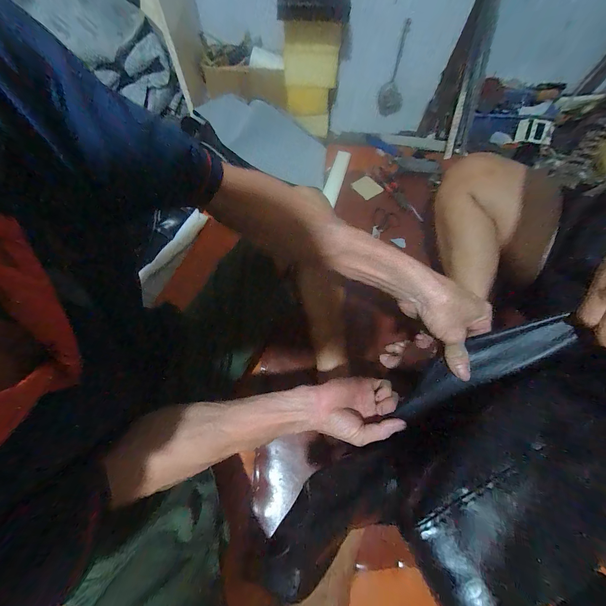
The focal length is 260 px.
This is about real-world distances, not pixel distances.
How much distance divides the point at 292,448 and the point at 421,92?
3.558ft

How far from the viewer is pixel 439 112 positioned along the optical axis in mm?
856

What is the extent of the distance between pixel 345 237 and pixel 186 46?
42.46 inches

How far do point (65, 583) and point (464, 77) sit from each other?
4.055ft

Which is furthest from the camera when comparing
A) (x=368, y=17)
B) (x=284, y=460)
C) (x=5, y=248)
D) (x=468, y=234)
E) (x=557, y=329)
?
(x=368, y=17)

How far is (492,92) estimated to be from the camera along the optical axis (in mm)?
960

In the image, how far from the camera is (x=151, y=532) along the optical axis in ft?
1.073

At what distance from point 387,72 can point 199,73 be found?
635mm

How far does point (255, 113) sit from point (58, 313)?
36.55 inches

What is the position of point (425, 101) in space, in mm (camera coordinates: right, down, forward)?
(399, -653, 852)

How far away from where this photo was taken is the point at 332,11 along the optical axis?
701 millimetres

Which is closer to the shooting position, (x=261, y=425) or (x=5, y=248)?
(x=5, y=248)

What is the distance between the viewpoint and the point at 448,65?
734 mm

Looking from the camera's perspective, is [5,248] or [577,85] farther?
[577,85]

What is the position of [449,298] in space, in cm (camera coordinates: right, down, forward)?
(14.9, -0.4, 26.6)

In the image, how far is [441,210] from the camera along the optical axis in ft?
1.955

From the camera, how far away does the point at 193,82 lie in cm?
92.3

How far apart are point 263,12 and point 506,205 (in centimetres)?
88.7

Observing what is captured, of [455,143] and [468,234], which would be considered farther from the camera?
[455,143]

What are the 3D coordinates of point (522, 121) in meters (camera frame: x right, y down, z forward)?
(0.756, -0.627, 0.904)

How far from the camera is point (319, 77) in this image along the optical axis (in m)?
0.807

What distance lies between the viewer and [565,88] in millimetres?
894

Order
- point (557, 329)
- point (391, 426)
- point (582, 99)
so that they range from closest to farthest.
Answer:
1. point (557, 329)
2. point (391, 426)
3. point (582, 99)
